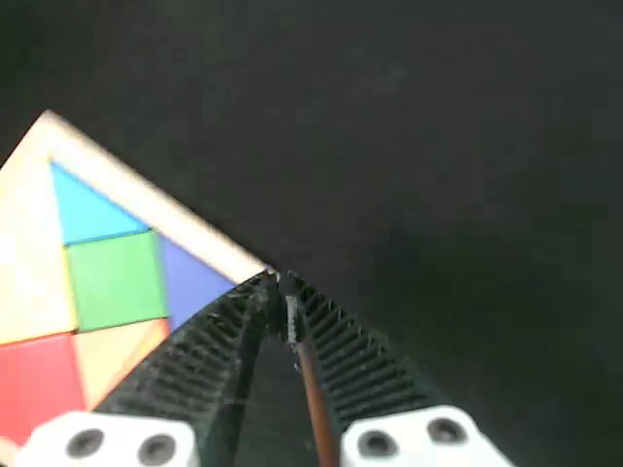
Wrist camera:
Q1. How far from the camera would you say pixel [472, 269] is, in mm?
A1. The camera is 199mm from pixel [472, 269].

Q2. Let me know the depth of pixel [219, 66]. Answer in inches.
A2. It's roughly 7.3in from the lens.

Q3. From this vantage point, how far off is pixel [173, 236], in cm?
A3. The depth is 18.5cm.

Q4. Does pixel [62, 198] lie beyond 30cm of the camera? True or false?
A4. false

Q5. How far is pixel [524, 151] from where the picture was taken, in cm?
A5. 19.9cm.

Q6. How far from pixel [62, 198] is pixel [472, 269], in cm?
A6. Looks like 17.7cm.

